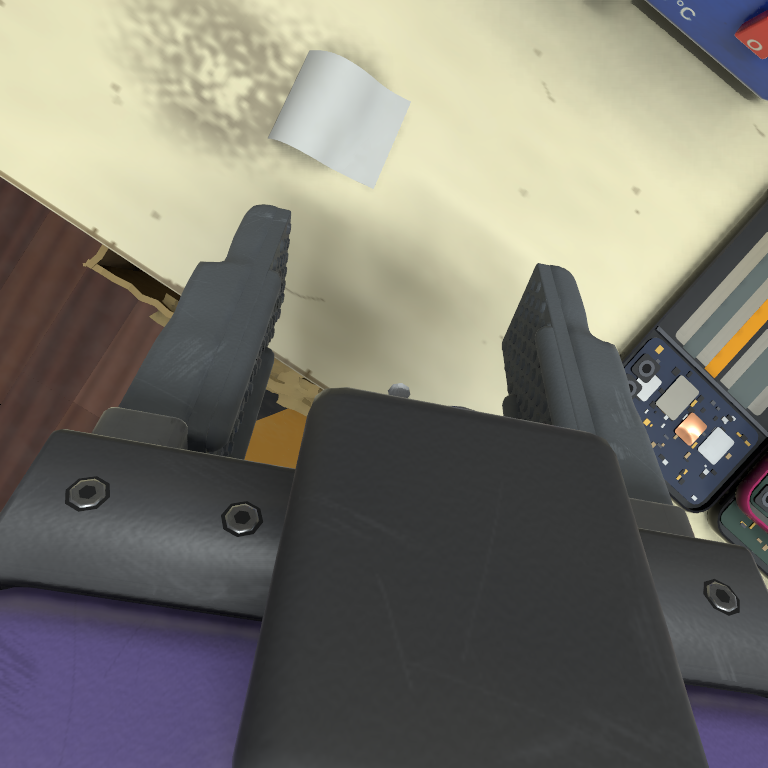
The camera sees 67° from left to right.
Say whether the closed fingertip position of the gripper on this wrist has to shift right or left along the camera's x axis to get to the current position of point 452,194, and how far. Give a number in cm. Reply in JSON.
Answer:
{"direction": "right", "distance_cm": 2.2}

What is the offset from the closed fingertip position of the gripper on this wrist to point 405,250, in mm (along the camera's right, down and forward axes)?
(3, -26, 77)

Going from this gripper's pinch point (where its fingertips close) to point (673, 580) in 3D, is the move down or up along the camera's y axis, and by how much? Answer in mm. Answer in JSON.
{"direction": "down", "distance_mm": 53}

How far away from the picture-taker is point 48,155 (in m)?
0.22

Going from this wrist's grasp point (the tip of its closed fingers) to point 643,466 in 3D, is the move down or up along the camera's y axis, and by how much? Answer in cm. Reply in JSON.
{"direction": "down", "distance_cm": 4.2}

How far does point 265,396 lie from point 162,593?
52.6cm

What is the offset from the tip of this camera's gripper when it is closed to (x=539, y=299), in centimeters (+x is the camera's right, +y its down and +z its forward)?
(3.2, 0.7, -1.5)

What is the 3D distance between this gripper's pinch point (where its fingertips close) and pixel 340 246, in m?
0.08

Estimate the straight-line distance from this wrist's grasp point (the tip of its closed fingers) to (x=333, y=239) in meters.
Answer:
0.08

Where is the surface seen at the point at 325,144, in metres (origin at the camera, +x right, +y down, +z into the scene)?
(-0.022, -0.090, 0.219)

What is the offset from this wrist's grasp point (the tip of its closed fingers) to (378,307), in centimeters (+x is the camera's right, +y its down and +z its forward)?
(-0.8, -0.3, 7.9)

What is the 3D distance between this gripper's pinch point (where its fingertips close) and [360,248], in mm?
81

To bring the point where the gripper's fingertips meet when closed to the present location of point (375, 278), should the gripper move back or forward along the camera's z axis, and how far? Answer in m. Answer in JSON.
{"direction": "forward", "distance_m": 0.077}

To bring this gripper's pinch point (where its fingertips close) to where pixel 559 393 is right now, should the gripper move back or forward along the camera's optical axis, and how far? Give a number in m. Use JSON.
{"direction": "back", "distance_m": 0.042}

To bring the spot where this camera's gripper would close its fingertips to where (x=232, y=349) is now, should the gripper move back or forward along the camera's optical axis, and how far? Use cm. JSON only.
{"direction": "back", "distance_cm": 5.2}

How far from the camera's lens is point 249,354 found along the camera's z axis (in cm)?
10.5

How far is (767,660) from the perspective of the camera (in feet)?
0.23

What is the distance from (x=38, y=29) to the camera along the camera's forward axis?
0.695 feet

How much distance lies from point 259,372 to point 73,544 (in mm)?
73
